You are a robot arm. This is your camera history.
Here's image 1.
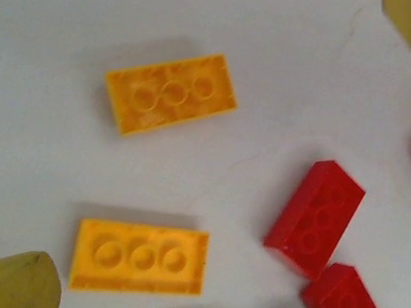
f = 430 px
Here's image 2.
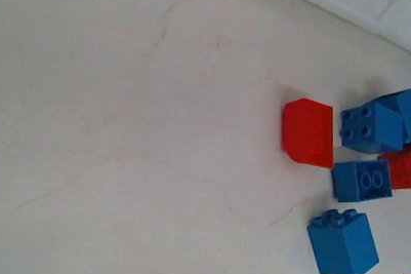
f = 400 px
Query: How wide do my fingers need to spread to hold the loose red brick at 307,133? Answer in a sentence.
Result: From the image, the width of the loose red brick at 307,133 is estimated at 3.8 centimetres.
